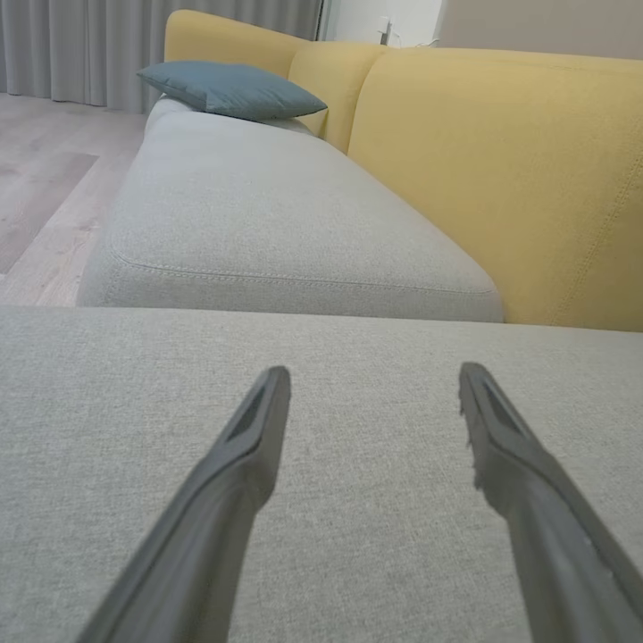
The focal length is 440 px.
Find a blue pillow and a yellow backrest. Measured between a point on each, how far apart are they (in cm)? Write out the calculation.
Blue pillow: pixel (230, 90), depth ≈ 135.5 cm
Yellow backrest: pixel (583, 163), depth ≈ 58.3 cm
Gap across the image ≈ 91.2 cm
Depth gap = 135.5 − 58.3 = 77.2 cm
Distance = √(gap across the image² + depth gap²) = √(91.2² + 77.2²) = 119.5 cm
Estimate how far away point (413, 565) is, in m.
0.180
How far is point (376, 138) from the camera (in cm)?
125.1
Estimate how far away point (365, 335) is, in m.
0.352
